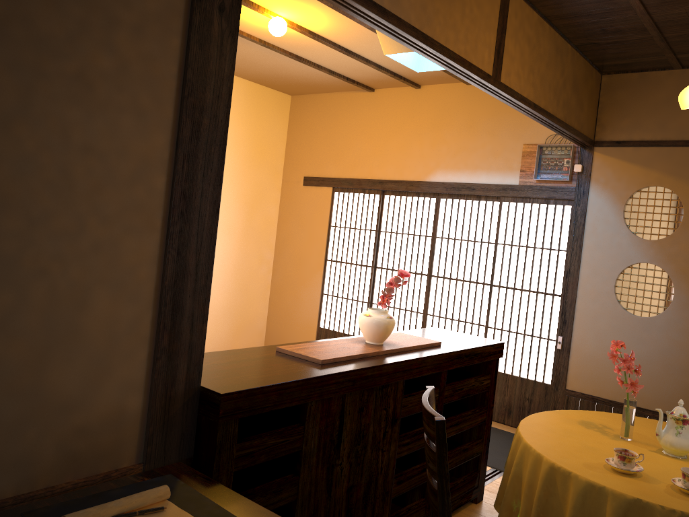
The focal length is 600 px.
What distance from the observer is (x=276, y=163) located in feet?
23.0

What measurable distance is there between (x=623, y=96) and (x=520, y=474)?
3386mm

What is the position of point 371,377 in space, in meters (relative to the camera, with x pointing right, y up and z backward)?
(0.11, -0.58, -2.54)

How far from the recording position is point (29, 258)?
4.97 ft

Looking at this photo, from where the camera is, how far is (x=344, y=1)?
2.40 m

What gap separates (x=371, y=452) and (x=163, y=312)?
1274mm

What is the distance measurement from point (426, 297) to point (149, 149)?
4405 millimetres

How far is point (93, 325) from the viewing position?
5.46 feet

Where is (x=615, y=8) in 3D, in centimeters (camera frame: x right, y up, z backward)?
(163, 140, -360)

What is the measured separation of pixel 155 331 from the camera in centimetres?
182

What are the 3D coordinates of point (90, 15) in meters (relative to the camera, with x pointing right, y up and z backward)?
(-0.67, 0.60, -1.57)

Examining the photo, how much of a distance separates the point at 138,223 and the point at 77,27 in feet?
1.79

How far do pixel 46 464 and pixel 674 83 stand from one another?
15.7ft

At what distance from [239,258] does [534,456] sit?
4690 mm

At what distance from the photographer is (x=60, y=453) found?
1625mm

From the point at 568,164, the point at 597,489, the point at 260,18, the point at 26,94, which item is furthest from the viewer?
the point at 568,164

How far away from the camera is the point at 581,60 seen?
4.49 meters

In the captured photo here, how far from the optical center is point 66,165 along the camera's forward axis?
156 cm

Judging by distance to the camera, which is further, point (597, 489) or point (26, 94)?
point (597, 489)

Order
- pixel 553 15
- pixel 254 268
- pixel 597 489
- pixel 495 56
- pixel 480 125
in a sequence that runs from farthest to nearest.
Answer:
1. pixel 254 268
2. pixel 480 125
3. pixel 553 15
4. pixel 495 56
5. pixel 597 489

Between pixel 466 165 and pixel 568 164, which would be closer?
pixel 568 164

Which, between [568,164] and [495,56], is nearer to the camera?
[495,56]

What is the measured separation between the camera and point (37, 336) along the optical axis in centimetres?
155
